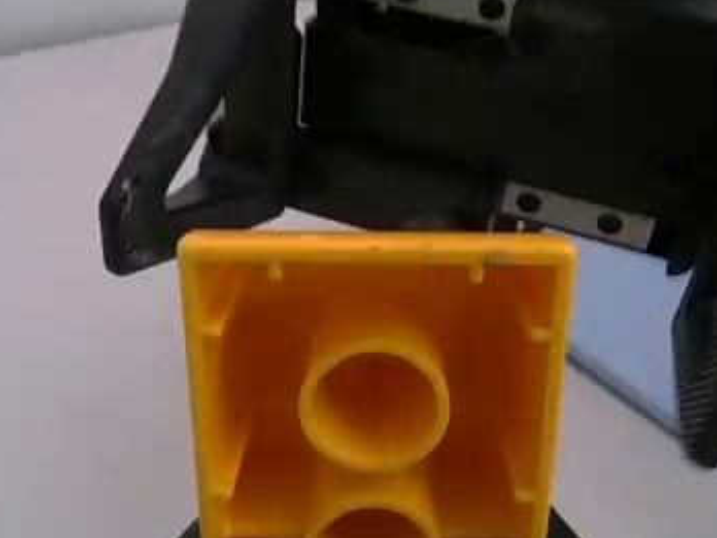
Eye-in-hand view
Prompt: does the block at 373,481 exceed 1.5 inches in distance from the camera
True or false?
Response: True.

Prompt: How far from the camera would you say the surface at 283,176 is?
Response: Approx. 7.6 inches.

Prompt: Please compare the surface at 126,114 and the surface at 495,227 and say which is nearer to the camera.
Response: The surface at 495,227.

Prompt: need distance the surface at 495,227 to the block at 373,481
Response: Approx. 5.1 inches.

